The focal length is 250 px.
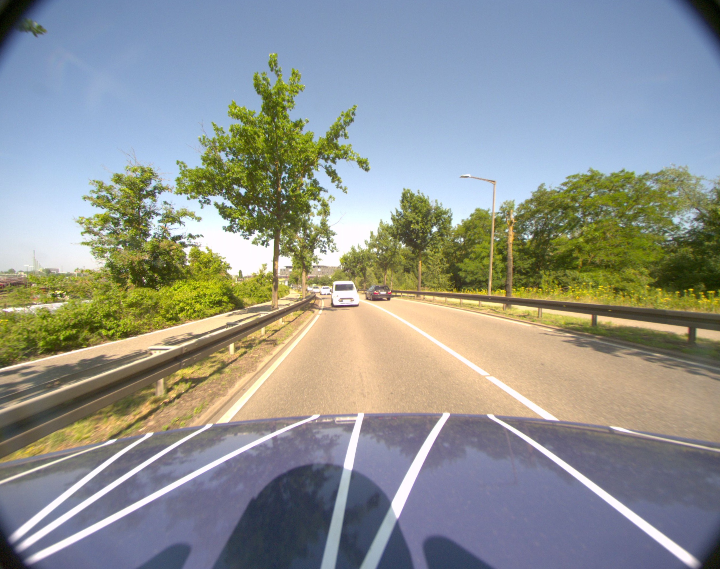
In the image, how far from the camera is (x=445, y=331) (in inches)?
328

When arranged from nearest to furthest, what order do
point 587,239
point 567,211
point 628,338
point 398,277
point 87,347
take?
point 87,347 < point 628,338 < point 587,239 < point 567,211 < point 398,277

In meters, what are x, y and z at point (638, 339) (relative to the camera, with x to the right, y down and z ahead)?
(6.70, 1.26, 6.12)

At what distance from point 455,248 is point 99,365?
4148 centimetres

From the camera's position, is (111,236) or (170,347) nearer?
(170,347)

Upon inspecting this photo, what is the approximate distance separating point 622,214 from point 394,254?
22.5 m

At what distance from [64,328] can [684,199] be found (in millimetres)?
36664

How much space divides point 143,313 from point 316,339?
5.35 m

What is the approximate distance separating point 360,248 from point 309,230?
25595mm

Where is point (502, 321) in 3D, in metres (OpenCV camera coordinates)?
(5.44, 1.32, 9.77)

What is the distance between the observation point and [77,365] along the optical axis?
16.5 feet

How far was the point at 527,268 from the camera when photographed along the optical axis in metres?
26.0

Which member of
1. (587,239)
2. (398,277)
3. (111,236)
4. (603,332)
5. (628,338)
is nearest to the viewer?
(628,338)

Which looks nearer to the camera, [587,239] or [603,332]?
[603,332]

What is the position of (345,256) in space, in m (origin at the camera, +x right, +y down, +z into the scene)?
(-3.51, -7.09, 57.82)

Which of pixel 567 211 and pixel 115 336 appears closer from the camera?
pixel 115 336

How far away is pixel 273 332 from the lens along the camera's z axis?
8.31 metres

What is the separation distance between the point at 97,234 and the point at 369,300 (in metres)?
18.4

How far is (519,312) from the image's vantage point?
37.5 ft

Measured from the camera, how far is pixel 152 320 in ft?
26.8

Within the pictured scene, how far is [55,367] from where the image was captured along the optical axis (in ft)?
16.0

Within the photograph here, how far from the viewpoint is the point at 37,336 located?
16.2ft

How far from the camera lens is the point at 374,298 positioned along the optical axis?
70.6 ft
